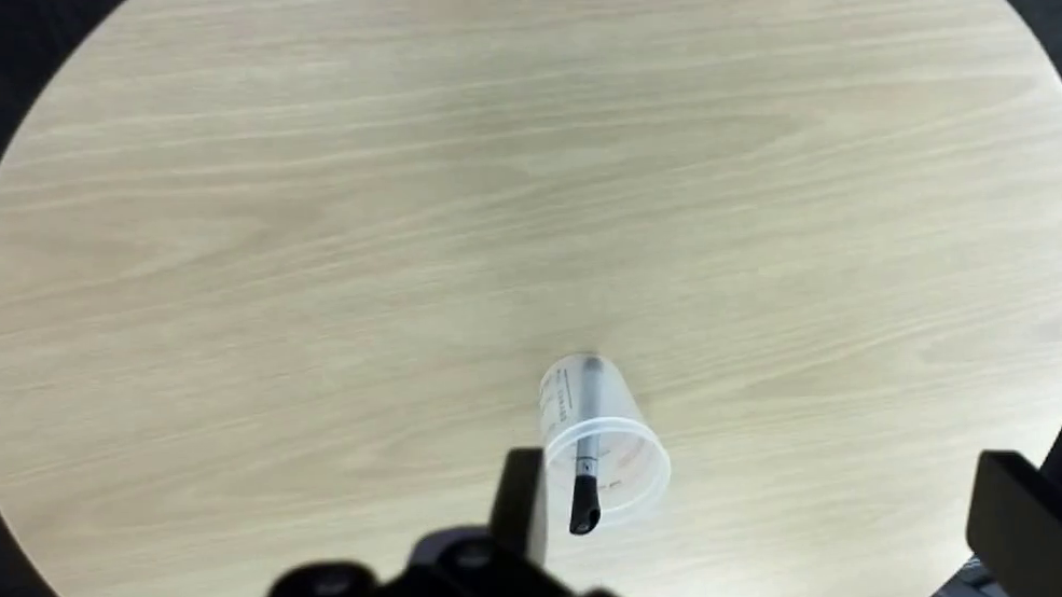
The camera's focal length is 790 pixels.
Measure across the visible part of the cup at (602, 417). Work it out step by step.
Physical size ~ 12.8 cm
Edge pixels: (596, 355), (613, 525)
Size in pixels = sqrt((613 - 596)**2 + (525 - 355)**2) = 171 px
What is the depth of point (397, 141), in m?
0.495
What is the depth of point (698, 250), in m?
0.577
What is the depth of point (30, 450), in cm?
57.9
